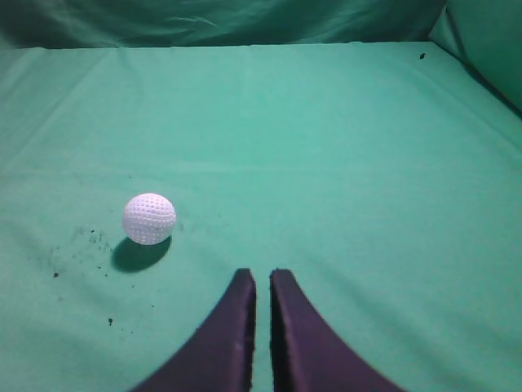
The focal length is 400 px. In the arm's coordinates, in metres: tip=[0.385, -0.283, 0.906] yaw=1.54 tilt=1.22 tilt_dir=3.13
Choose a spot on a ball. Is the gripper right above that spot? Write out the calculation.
Ball: at (150, 219)
Spot straight below the gripper: below the picture
Error right in the picture ≈ -0.083 m
Error up in the picture ≈ 0.123 m
Picture right, in the arm's axes = (cos(yaw), sin(yaw)) = (cos(1.54), sin(1.54)) = (0.031, 1.000)
Picture up, in the arm's axes = (-sin(yaw), cos(yaw)) = (-1.000, 0.031)
Move = error right · picture right + error up · picture up = -0.083 · (0.031, 1.000) + 0.123 · (-1.000, 0.031) = (-0.126, -0.079) m
New position = tip + move = (0.385, -0.283) + (-0.126, -0.079) = (0.259, -0.362) m
Length of the move = √((-0.126)² + (-0.079)²) = 0.149 m
Lined up (within 0.02 m)? 0.149 ≥ 0.02, so no
